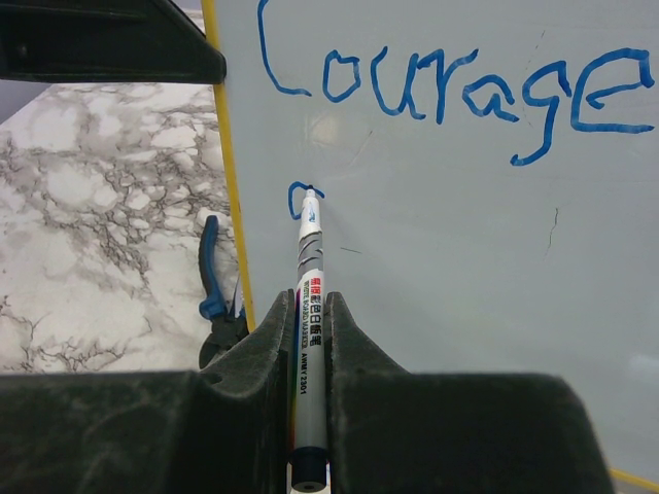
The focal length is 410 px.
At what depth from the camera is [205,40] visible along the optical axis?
17.1cm

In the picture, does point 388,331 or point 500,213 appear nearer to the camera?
point 500,213

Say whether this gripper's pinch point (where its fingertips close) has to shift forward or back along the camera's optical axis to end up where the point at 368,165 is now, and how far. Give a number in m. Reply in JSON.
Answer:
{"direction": "forward", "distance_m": 0.029}

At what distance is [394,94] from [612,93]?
0.241 ft

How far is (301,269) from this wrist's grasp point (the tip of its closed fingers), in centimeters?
1.4

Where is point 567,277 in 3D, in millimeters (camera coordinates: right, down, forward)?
(100, 12, 170)

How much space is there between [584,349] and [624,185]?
0.267ft

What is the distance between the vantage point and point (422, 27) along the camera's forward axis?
0.142 meters

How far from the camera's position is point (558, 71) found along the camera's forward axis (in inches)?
5.26

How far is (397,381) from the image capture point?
34 millimetres

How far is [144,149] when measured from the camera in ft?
1.515

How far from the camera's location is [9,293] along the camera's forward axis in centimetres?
36.7

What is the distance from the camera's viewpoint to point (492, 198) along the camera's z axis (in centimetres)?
16.5

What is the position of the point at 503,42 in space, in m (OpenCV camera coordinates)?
(0.058, -0.070, 0.135)

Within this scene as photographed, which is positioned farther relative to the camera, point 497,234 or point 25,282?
point 25,282

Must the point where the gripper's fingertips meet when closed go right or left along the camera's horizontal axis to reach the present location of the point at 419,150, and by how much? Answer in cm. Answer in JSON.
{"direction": "right", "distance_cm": 4.2}

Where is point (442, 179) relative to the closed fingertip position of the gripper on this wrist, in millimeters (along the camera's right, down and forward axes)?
(52, -49, 20)

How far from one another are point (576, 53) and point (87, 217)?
436 millimetres

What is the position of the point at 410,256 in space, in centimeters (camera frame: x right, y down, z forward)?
(3.7, 0.3, 19.5)

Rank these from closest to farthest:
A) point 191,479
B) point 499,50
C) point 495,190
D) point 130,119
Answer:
1. point 191,479
2. point 499,50
3. point 495,190
4. point 130,119

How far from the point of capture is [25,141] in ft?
1.649

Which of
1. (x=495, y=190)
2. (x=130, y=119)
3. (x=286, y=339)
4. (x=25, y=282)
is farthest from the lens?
(x=130, y=119)

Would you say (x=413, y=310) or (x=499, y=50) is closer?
(x=499, y=50)

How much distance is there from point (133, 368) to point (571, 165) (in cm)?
31.7

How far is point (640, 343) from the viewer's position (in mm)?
173

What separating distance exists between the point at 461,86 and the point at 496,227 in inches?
2.36

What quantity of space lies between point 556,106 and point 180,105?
471 mm
